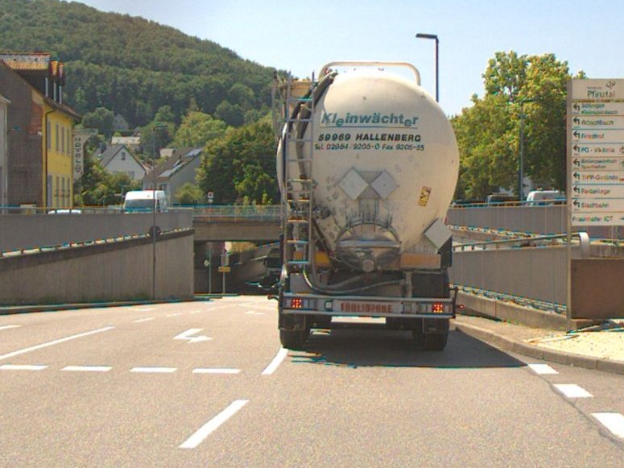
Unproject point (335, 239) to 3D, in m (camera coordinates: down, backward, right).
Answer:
(0.07, -17.24, 0.31)

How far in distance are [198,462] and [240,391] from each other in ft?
15.3

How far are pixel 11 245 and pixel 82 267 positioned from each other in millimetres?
10558

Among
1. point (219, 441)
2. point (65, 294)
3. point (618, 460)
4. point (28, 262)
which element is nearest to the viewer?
point (618, 460)

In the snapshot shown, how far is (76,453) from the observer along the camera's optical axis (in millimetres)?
8875

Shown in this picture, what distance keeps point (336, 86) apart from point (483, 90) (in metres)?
52.9

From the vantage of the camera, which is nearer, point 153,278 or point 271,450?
point 271,450

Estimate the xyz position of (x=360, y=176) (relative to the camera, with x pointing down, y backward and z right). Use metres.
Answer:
(-0.72, -16.90, 0.64)

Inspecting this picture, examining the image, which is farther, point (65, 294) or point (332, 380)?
point (65, 294)

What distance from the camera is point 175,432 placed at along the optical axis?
31.9 ft

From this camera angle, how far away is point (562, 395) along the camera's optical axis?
12.6 meters

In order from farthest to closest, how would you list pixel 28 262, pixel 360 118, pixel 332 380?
pixel 28 262
pixel 360 118
pixel 332 380

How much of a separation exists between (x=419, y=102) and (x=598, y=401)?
6.30 metres

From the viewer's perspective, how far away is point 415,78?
17391 mm

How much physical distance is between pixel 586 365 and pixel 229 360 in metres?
4.59

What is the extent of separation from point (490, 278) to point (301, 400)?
19916mm

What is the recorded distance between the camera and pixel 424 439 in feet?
30.5

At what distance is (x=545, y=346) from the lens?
720 inches

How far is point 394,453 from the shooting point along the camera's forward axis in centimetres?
877

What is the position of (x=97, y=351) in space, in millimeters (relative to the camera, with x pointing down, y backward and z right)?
(1582, -18504, -3013)

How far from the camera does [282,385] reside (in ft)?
45.1

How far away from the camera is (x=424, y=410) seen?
11.2 metres

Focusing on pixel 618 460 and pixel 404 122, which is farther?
pixel 404 122
